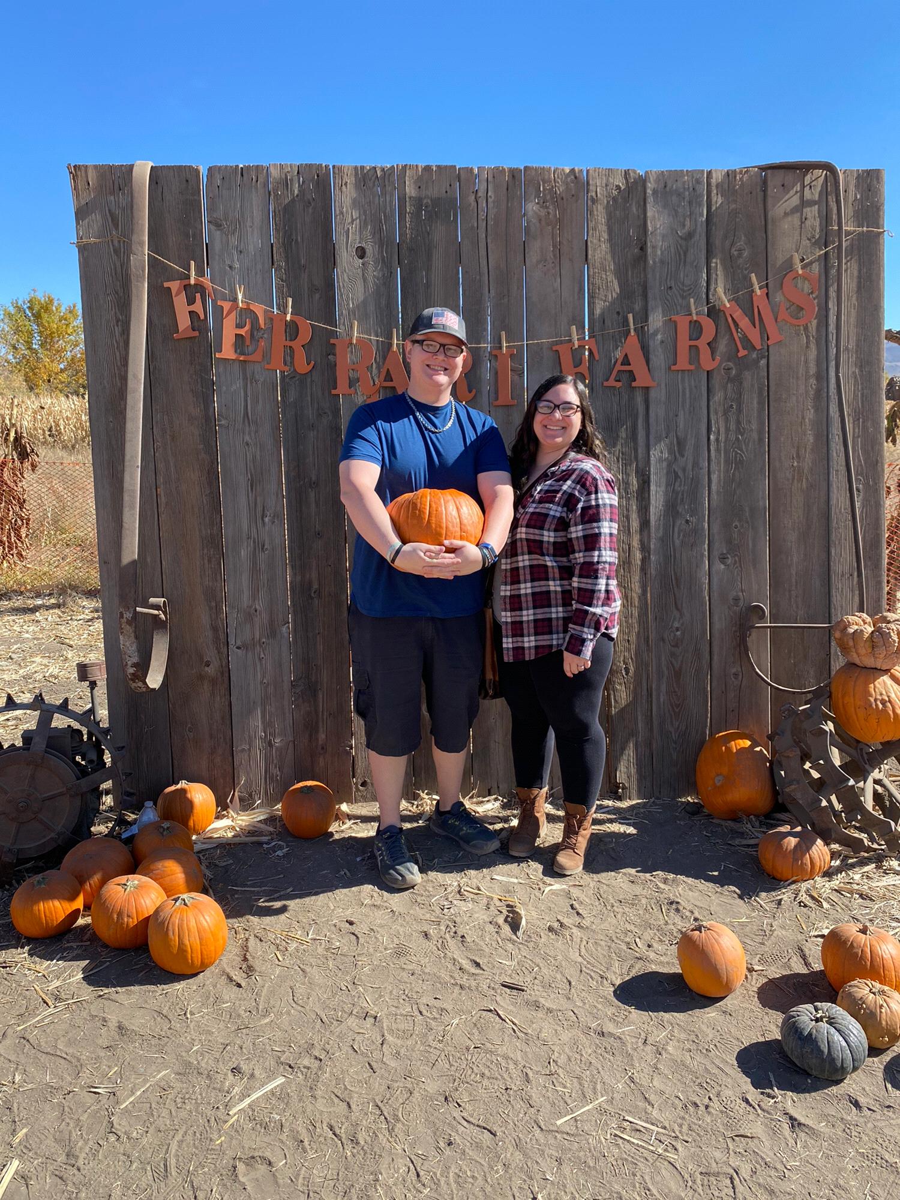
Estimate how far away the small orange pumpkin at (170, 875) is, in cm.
308.2
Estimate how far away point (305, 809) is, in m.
3.680
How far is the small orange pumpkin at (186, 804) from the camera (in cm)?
378.3
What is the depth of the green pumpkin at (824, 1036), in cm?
222.5
